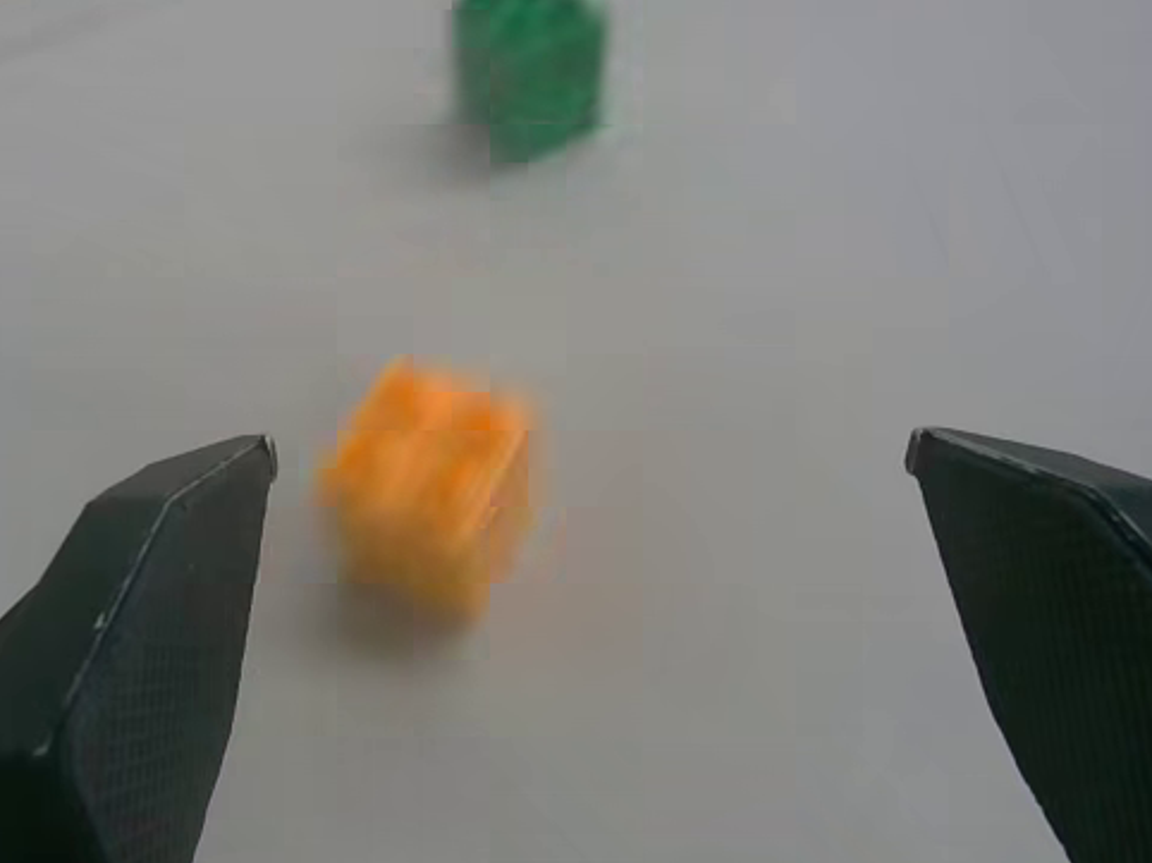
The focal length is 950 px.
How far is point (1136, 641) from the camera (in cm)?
6.7
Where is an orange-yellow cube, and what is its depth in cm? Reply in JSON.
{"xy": [426, 479], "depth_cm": 17.2}
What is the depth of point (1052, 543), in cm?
7.7
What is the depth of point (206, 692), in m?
0.078
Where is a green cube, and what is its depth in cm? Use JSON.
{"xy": [534, 60], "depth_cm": 24.8}
